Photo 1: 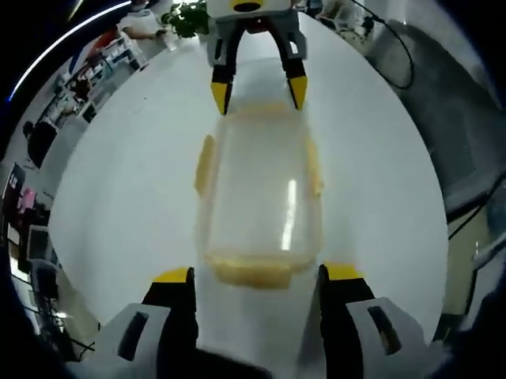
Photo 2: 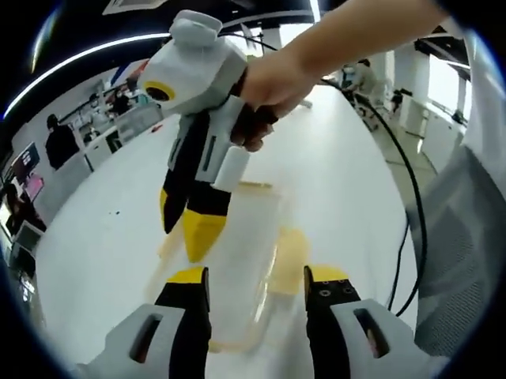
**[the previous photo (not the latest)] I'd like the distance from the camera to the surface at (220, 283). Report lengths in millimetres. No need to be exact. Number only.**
127

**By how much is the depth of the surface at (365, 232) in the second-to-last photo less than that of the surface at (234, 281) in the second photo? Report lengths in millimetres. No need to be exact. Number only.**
57

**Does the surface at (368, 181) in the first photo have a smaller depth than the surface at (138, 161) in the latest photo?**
Yes

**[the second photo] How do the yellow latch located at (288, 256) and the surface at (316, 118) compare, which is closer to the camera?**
yellow latch located at (288, 256)

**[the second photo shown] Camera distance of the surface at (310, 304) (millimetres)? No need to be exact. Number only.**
68

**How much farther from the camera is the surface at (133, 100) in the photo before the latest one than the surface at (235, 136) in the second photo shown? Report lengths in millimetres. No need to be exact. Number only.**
237

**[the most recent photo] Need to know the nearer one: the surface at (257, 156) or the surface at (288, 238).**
surface at (288, 238)

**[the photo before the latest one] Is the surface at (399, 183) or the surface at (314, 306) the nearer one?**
surface at (314, 306)

